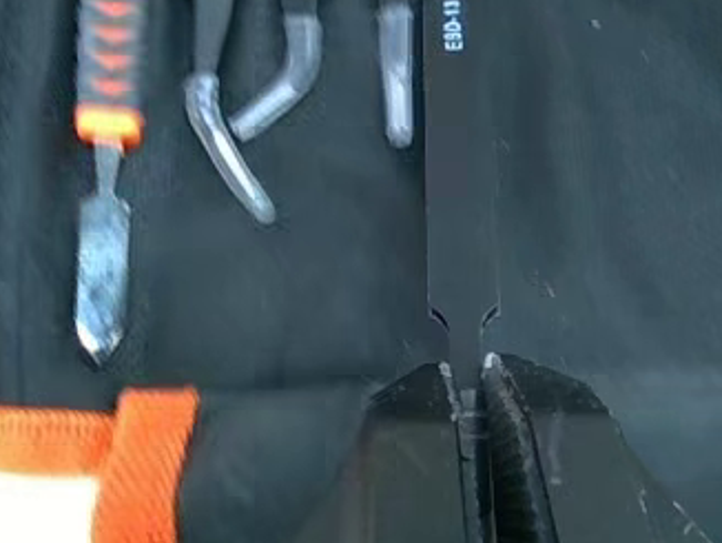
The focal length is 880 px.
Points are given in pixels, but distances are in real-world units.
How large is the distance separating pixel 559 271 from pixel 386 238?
26mm

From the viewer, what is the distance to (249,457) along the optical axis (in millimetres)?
121

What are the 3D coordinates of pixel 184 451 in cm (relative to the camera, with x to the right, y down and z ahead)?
(-2.5, 2.5, 12.3)

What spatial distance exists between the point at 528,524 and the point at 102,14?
4.23 inches

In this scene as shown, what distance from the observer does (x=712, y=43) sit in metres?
0.14

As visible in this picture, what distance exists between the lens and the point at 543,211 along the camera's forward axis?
0.433 ft

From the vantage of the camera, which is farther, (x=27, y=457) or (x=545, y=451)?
(x=27, y=457)

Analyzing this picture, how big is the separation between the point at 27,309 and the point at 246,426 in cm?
3.7

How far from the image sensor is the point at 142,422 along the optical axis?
12.5cm

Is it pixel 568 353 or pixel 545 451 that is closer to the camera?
pixel 545 451

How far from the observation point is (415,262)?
131 millimetres

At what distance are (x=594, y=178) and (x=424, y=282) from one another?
3.1 cm

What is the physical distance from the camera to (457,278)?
0.383 feet

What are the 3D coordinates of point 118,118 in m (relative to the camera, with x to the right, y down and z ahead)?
(-0.037, -0.023, 0.136)

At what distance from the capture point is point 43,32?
142 mm

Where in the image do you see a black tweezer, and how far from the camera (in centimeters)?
(455, 147), 13.0 centimeters

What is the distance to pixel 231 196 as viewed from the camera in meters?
0.14
